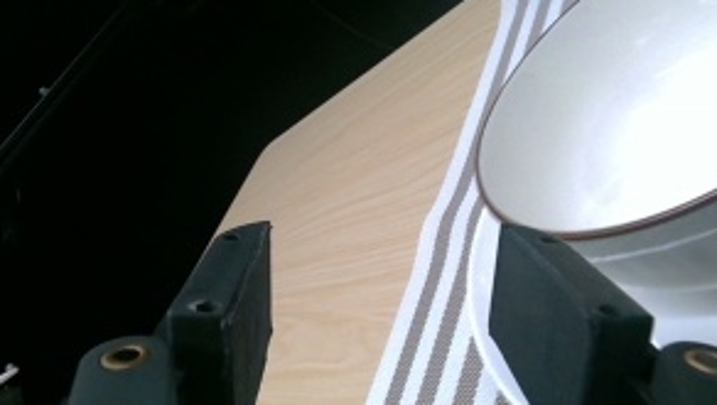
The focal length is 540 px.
1. Tell me: pixel column 428, row 23 or the bowl at column 669, row 101, which is nearer the camera?
The bowl at column 669, row 101
2. distance camera pixel column 303, row 347
Approx. 0.358m
3. Which sits further from the lens, pixel column 634, row 227 or pixel column 259, row 187?
Pixel column 259, row 187
4. Looking at this photo, what's the depth of pixel column 666, row 13?
Approx. 0.175m
5. If I'm looking through this camera, how far away is pixel column 290, row 244?
Approx. 0.496m
6. I'd like the distance from the camera to pixel column 374, row 357.
Approx. 0.289m
